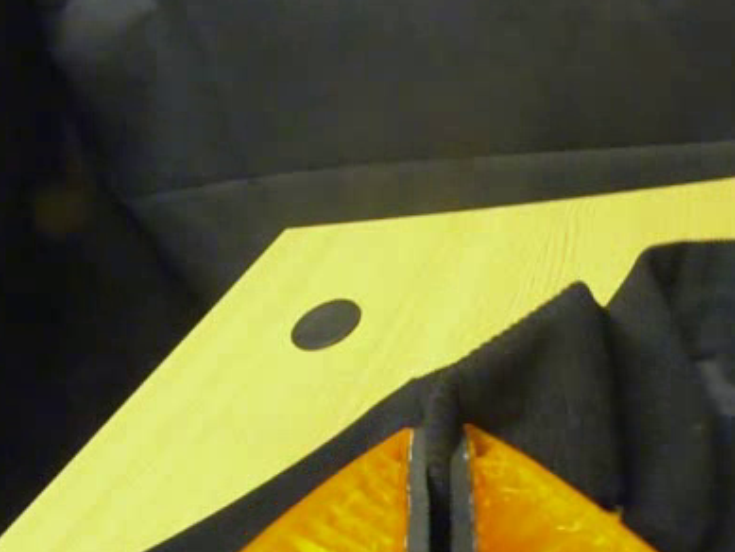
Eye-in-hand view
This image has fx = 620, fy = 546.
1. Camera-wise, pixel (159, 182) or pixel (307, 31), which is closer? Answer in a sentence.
Comparing how far pixel (159, 182) and pixel (307, 31) are from the camera, the nearer is pixel (307, 31).
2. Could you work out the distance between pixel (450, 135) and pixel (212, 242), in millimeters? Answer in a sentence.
Going straight from pixel (450, 135) to pixel (212, 242) covers 433 mm.
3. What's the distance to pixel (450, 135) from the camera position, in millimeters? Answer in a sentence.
Pixel (450, 135) appears at a camera distance of 602 mm.
